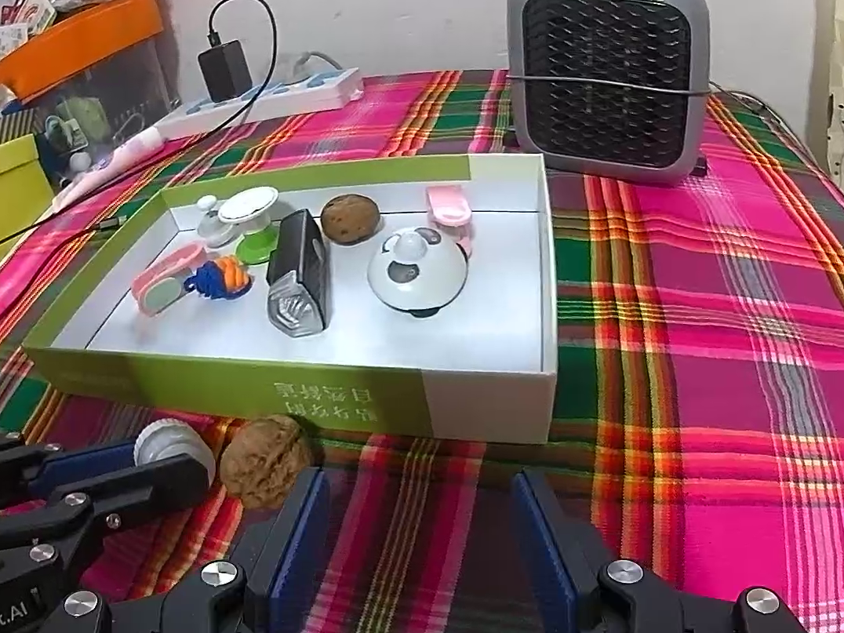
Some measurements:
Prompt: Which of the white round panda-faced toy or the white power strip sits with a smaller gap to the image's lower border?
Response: the white round panda-faced toy

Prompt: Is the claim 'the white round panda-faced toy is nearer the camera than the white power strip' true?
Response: yes

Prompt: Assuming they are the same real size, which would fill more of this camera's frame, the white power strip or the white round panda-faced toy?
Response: the white round panda-faced toy

